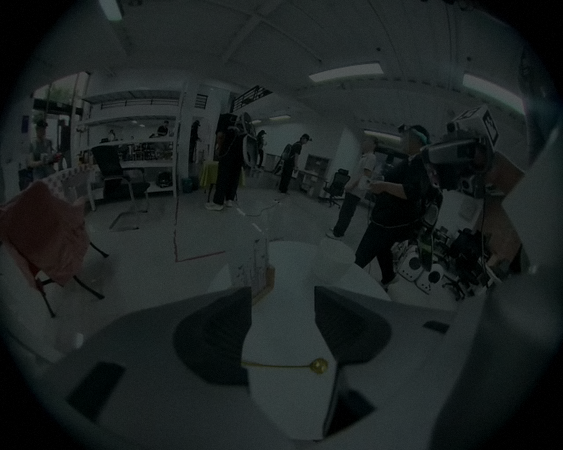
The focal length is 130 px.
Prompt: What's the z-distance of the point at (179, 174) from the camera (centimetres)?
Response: ~219cm

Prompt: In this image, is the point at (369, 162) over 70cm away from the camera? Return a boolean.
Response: True

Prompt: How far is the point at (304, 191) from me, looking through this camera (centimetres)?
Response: ~441cm

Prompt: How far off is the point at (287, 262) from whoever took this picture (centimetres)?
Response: ~37cm

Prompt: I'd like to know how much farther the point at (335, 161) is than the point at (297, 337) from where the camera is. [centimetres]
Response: ~335cm

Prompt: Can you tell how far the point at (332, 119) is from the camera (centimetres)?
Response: ~318cm

